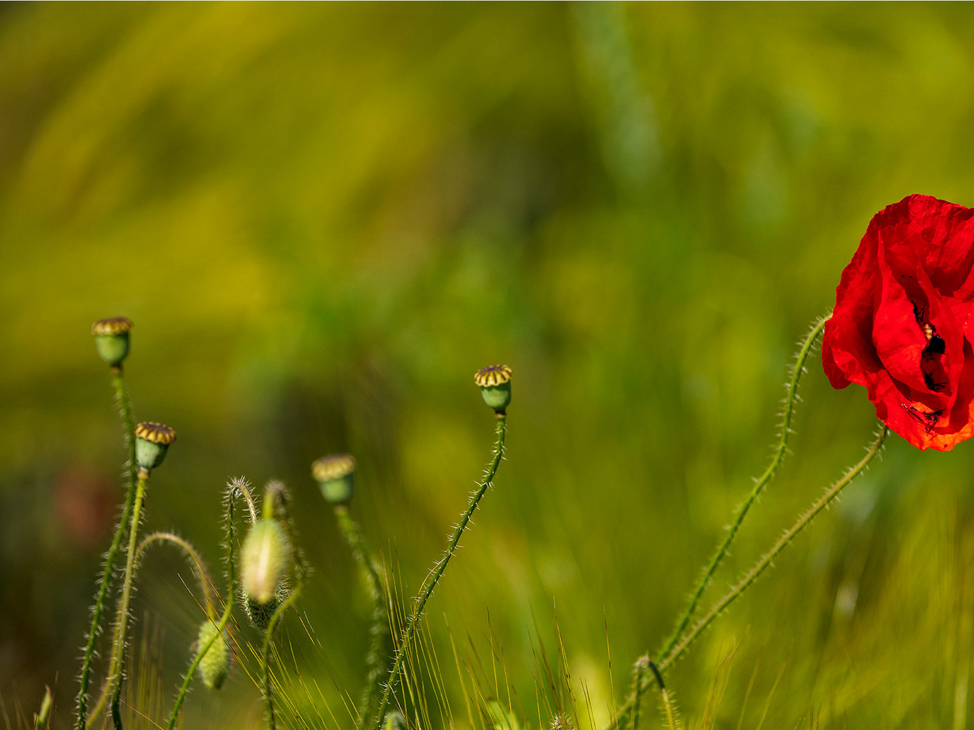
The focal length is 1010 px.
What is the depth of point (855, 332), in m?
0.255
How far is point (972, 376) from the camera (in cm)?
25.7
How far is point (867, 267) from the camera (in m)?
0.250
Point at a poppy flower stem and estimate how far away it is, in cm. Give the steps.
Position in the image: (753, 492)
Opposite edges: (662, 661), (829, 313)
Size in pixels = √((829 - 662)² + (661 - 313)²) = 386 px
Real size ≈ 9.8 cm
Depth = focal length × real size / size in pixels = 1010 × 9.8 / 386 = 25.6 cm
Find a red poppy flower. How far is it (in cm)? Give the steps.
Position in the image: (934, 319)
Opposite edges: (919, 446), (948, 202)
Size in pixels = √((948 - 919)² + (446 - 202)²) = 246 px
Real size ≈ 6.2 cm
Depth = focal length × real size / size in pixels = 1010 × 6.2 / 246 = 25.5 cm
